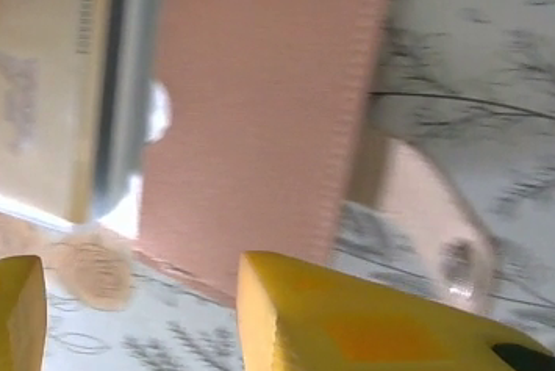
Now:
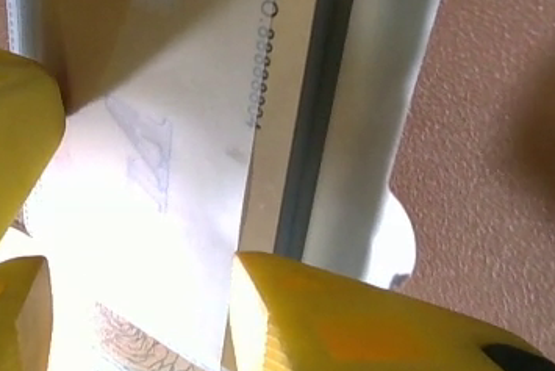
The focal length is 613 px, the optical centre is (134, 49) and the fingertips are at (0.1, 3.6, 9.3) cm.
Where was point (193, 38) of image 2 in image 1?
[46, 8]
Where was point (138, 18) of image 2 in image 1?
out of view
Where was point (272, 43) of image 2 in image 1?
[91, 3]
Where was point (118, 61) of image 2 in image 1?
[1, 27]
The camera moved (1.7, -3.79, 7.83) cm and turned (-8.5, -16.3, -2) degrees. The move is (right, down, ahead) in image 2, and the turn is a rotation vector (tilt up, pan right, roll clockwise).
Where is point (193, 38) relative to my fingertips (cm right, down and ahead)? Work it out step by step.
Match in image 1: (46, 8)
Lens distortion: small
Without the rotation = (46, 8) rotated by (8.5, 16.3, 2) degrees = (225, -86)
Shift in y = -86 - 38 = -124 px
Pixels from centre = -86 - 49 = -135 px
Depth = (focal length × move down - pixels from centre × move ahead) / shift = (613 × (-3.79) - (-135) × 7.83) / (-124) = (-2323.27 - (-1057.05)) / (-124) = -1266.22 / (-124) = 10.2 cm
Right of the camera = (x - centre x) × depth / focal length = (193 - 134) × 10.2 / 613 = 1.0 cm
Down from the camera = (y - centre y) × depth / focal length = (38 - 49) × 10.2 / 613 = -0.2 cm
From the fingertips = (right, down, depth) - fingertips = (1.0, -0.2, 10.2) - (0.1, 3.6, 9.3) = (0.9, -3.8, 0.9) cm
Would the fingertips close on that exact spot? no
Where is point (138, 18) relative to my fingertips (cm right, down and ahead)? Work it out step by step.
Match in image 1: out of view, so can't triangulate
Depth ≈ 10.7 cm
Right of the camera = (x - centre x) × depth / focal length = (138 - 134) × 10.7 / 613 = 0.1 cm
Down from the camera = (y - centre y) × depth / focal length = (18 - 49) × 10.7 / 613 = -0.5 cm
From the fingertips = (right, down, depth) - fingertips = (0.1, -0.5, 10.7) - (0.1, 3.6, 9.3) = (0.0, -4.1, 1.4) cm
Would the fingertips close on that exact spot? no
